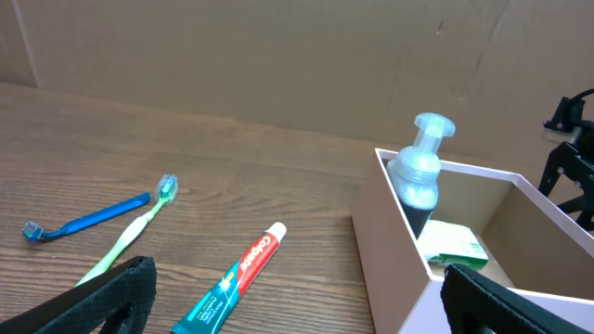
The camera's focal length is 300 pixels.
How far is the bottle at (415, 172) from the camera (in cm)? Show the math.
Real size ≈ 4.7 cm
Opposite edges: (387, 166), (436, 178)
Apparent size = √((436 − 387)² + (178 − 166)²) = 50 px
Distance = focal length × real size ÷ apparent size = 300 × 4.7 ÷ 50 = 28.2 cm
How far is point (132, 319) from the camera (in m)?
0.084
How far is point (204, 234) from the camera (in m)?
0.326
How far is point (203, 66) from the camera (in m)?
0.540
